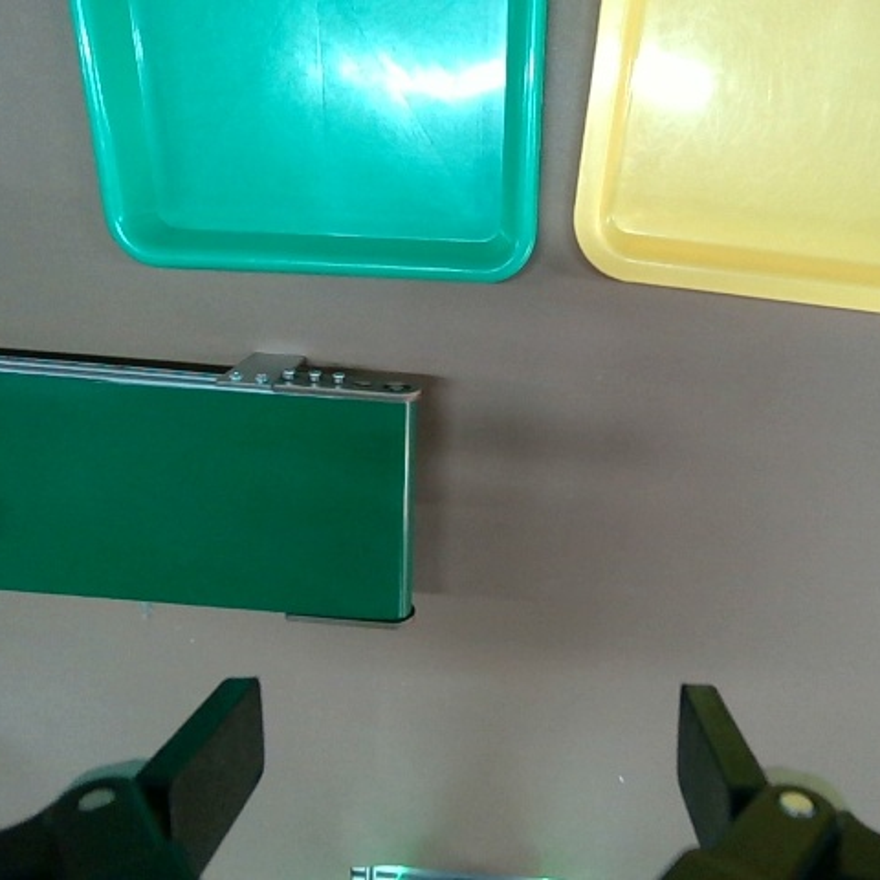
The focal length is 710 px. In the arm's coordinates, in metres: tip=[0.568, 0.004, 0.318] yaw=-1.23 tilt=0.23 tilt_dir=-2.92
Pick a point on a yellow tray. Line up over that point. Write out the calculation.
Yellow tray: pixel (851, 154)
Where the gripper would land: (514, 368)
Gap right in the image ≈ 0.200 m
Gap up in the image ≈ 0.127 m
Image right, in the arm's axes = (cos(yaw), sin(yaw)) = (cos(-1.23), sin(-1.23)) = (0.334, -0.942)
Image up, in the arm's axes = (-sin(yaw), cos(yaw)) = (0.942, 0.334)
Move = gap right × image right + gap up × image up = 0.200 × (0.334, -0.942) + 0.127 × (0.942, 0.334) = (0.186, -0.146) m
Goal = tip + move = (0.568, 0.004) + (0.186, -0.146) = (0.754, -0.142) m
Distance to move = √(0.186² + (-0.146)²) = 0.236 m
Lined up before moving (within 0.02 m)? 0.236 ≥ 0.02, so no
